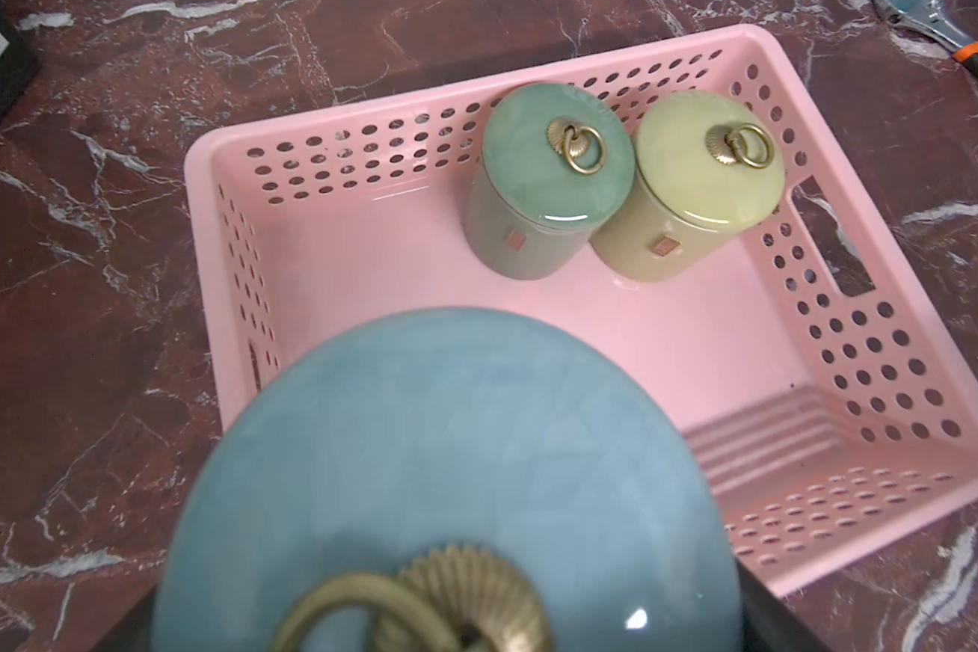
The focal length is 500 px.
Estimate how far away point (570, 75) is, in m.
0.28
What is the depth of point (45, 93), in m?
0.33
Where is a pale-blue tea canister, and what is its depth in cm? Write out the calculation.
Position in the image: (437, 451)
Edges: (183, 510), (718, 510)
Span in pixels = 718 − 183 = 535 px
Actual span ≈ 7.3 cm
Depth = focal length × actual span / span in pixels = 500 × 7.3 / 535 = 6.8 cm
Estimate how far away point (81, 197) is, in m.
0.31
